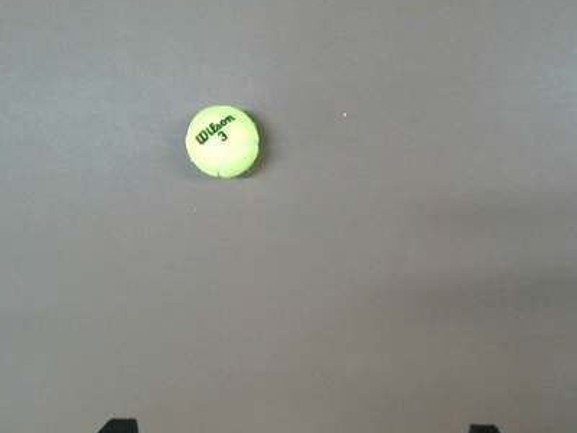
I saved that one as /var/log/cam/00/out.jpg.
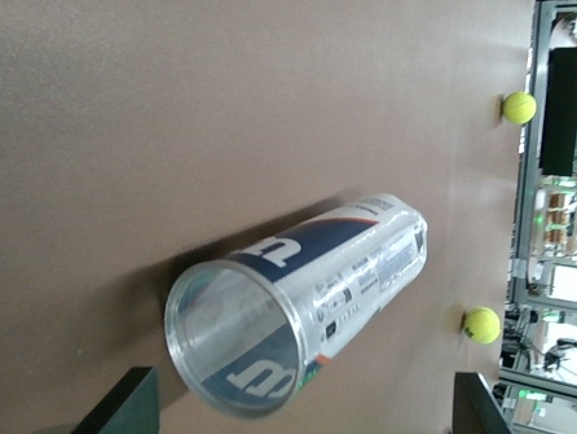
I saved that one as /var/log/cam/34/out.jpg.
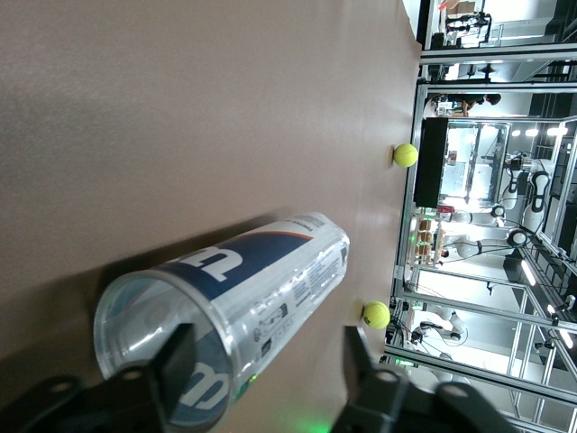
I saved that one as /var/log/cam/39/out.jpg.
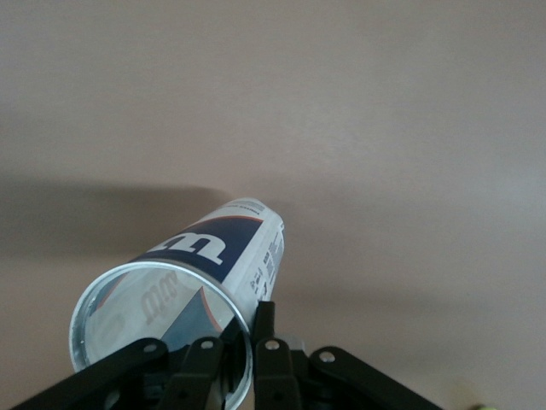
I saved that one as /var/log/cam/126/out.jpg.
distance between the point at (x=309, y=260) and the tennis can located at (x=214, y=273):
30 centimeters
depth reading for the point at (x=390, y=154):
43 centimeters
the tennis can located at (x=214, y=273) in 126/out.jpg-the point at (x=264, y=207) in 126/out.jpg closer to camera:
the tennis can located at (x=214, y=273) in 126/out.jpg
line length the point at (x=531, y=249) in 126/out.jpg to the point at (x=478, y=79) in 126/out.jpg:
32 centimeters
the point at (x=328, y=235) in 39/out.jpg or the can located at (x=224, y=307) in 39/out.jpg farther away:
the point at (x=328, y=235) in 39/out.jpg
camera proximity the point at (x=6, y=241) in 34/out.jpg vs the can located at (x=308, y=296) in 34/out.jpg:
the point at (x=6, y=241) in 34/out.jpg
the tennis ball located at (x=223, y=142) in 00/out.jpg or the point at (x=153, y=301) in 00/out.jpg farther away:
the point at (x=153, y=301) in 00/out.jpg
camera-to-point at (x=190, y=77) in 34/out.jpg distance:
24 centimeters
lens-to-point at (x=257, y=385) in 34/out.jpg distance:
24 centimeters
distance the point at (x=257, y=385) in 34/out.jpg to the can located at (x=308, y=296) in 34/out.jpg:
5 centimeters
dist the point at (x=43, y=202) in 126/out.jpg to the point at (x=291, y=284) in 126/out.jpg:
28 centimeters
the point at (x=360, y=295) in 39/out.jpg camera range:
80 centimeters
